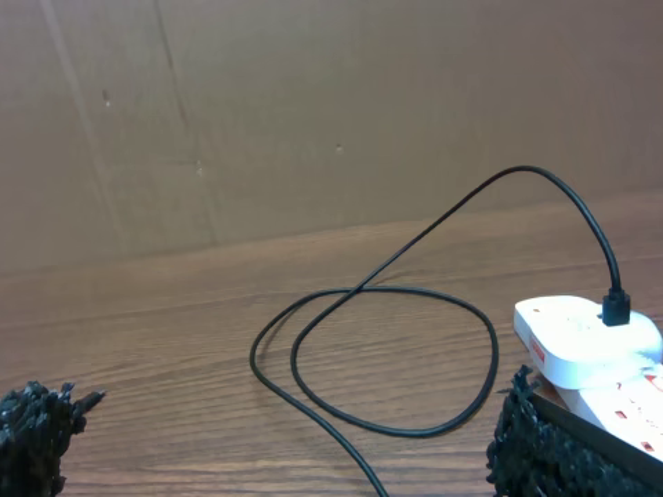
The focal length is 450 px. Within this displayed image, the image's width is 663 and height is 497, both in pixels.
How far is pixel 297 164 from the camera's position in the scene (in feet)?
1.993

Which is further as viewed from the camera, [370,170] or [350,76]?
[370,170]

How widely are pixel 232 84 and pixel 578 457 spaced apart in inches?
22.42

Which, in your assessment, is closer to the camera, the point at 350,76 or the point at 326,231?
the point at 350,76

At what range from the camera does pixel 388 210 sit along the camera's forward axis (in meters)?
0.637

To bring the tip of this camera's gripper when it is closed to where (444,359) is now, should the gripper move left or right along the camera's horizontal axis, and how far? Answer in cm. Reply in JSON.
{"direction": "right", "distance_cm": 10.1}

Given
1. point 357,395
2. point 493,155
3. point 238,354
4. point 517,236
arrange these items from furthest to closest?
point 493,155
point 517,236
point 238,354
point 357,395

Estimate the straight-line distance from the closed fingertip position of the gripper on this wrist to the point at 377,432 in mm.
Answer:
247

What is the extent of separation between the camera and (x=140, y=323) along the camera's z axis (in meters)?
0.484

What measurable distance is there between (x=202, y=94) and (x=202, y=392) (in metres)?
0.381

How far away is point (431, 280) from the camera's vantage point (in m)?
0.487

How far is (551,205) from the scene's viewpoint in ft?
2.017

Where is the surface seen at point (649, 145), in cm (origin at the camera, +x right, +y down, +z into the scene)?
(40.2, -13.1, 60.8)

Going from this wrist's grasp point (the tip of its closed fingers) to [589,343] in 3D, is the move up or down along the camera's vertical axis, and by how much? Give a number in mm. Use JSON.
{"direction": "down", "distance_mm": 25}

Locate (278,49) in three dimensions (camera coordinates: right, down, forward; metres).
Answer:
(-0.066, -0.246, 0.546)

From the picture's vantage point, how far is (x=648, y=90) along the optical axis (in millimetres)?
579

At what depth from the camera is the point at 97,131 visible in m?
0.581

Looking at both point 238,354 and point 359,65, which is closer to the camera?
point 238,354

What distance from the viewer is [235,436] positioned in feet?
1.071

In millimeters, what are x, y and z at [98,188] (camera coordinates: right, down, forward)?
(-335, -87, 613)

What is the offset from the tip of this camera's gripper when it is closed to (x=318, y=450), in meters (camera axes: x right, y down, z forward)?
(0.000, 0.105, 0.214)

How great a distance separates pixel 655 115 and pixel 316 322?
0.500 metres

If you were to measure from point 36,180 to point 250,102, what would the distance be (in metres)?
0.336

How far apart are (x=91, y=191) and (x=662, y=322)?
26.34 inches

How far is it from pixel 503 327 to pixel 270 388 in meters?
0.208

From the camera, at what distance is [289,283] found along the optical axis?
520 mm

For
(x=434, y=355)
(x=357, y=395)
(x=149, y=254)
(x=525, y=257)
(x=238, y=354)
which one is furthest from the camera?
(x=149, y=254)
